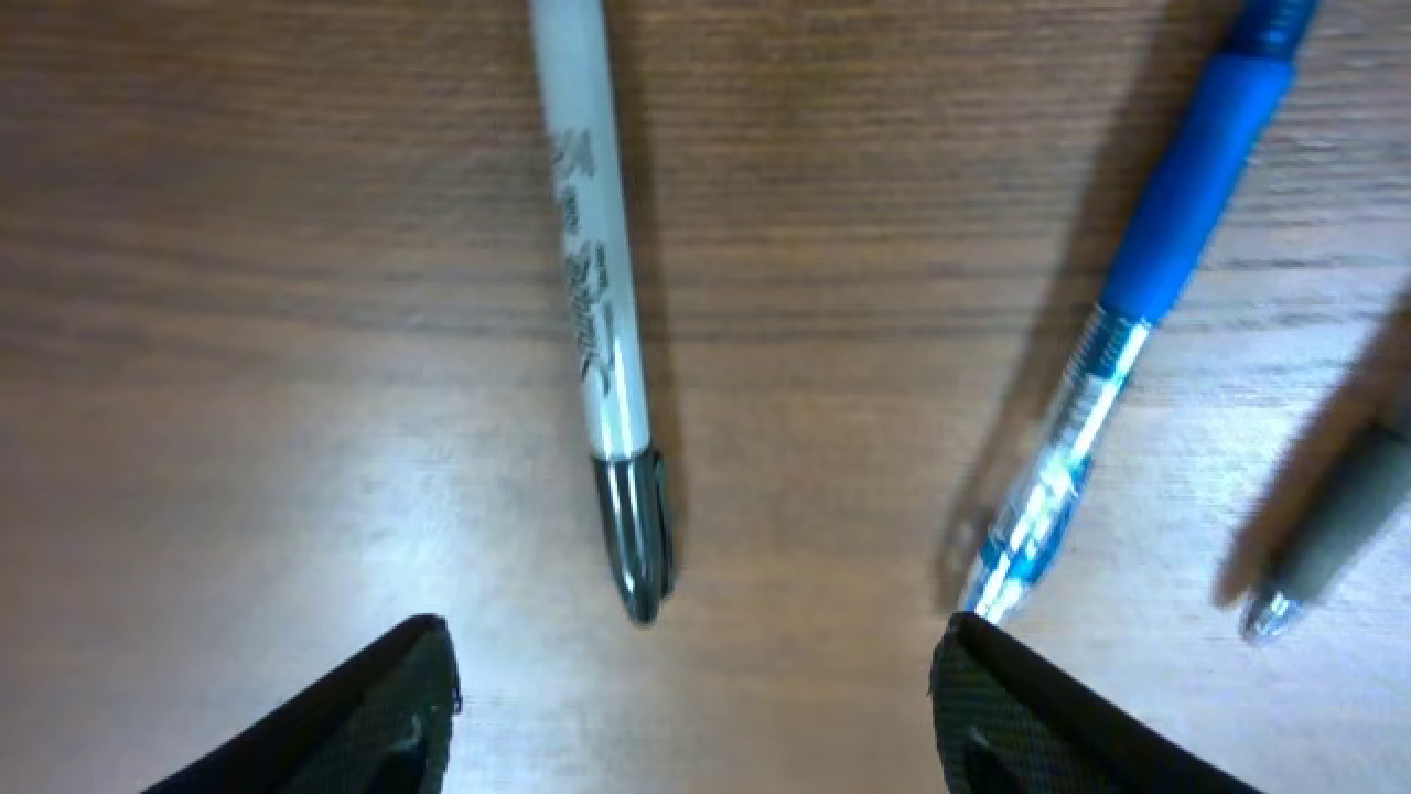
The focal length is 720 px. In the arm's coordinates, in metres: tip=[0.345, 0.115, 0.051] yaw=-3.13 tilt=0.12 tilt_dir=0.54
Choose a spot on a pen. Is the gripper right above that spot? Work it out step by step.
Pen: at (569, 31)
Where the gripper would land: (734, 416)
Error right in the image ≈ -0.026 m
Error up in the image ≈ 0.071 m
Image right, in the arm's axes = (cos(yaw), sin(yaw)) = (cos(-3.13), sin(-3.13)) = (-1.000, -0.012)
Image up, in the arm's axes = (-sin(yaw), cos(yaw)) = (0.012, -1.000)
Move = error right × image right + error up × image up = -0.026 × (-1.000, -0.012) + 0.071 × (0.012, -1.000) = (0.027, -0.071) m
New position = tip + move = (0.345, 0.115) + (0.027, -0.071) = (0.372, 0.044) m
Distance to move = √(0.027² + (-0.071)²) = 0.076 m
Lined up (within 0.02 m)? 0.076 ≥ 0.02, so no
